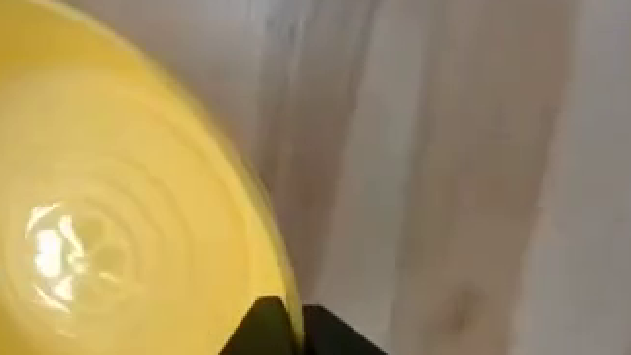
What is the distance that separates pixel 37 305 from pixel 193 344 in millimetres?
39

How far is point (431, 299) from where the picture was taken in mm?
193

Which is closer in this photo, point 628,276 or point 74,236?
point 74,236

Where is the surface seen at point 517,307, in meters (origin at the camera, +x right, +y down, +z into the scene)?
(0.062, 0.040, 0.201)

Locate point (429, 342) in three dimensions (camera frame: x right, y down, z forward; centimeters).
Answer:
(3.5, 5.1, 19.6)

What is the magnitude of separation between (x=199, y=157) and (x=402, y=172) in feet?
0.223

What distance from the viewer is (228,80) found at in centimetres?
16.3

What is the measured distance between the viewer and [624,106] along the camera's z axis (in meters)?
0.194

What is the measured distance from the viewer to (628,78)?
0.193m

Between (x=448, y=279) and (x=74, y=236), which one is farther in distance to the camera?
(x=448, y=279)

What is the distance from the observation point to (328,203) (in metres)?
0.178

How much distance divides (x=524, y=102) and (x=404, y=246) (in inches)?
2.07

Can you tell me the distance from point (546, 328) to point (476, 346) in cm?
2.4

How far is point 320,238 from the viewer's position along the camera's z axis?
180 millimetres

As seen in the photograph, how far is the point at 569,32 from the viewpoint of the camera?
0.606 feet

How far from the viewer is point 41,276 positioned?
0.141 m

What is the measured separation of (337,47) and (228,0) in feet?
0.101

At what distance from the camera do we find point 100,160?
5.36 inches

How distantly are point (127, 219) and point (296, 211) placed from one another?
5.2 centimetres

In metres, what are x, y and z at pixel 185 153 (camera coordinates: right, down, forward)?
(-0.028, -0.005, 0.135)
